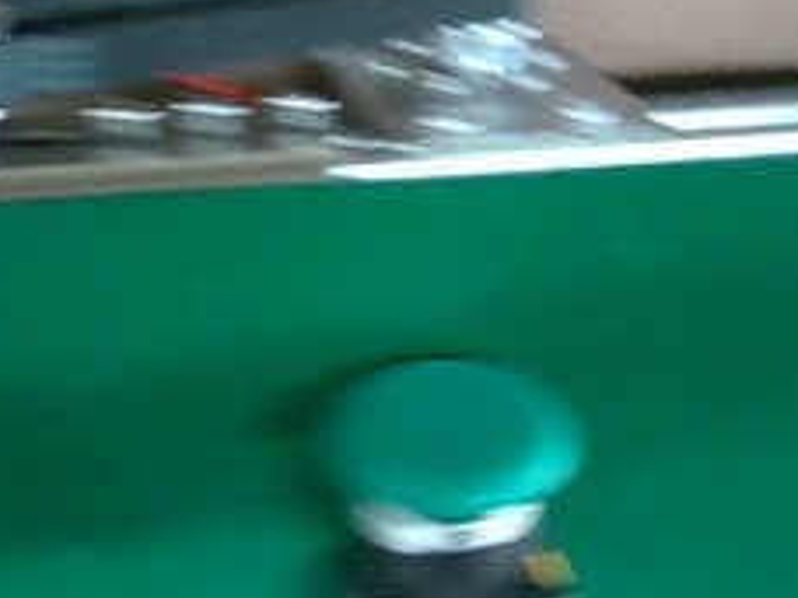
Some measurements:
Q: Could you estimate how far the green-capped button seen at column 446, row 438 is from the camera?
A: The camera is 23.6cm from the green-capped button seen at column 446, row 438.
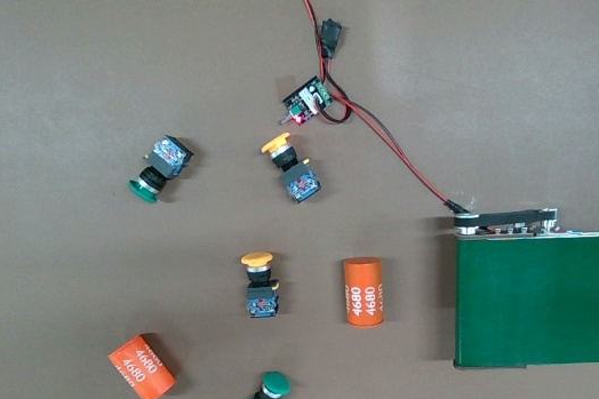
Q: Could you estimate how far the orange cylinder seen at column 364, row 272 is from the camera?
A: The camera is 52.1cm from the orange cylinder seen at column 364, row 272.
